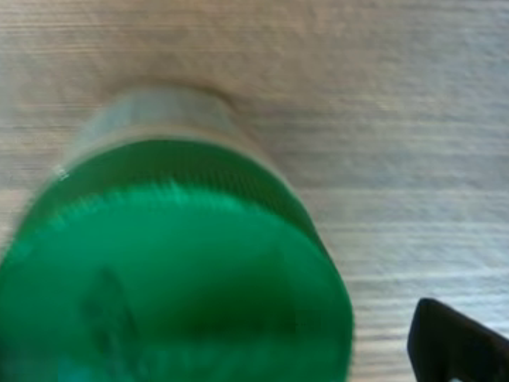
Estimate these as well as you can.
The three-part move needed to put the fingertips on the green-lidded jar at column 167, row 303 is 0.003 metres left, 0.019 metres up and 0.016 metres back.
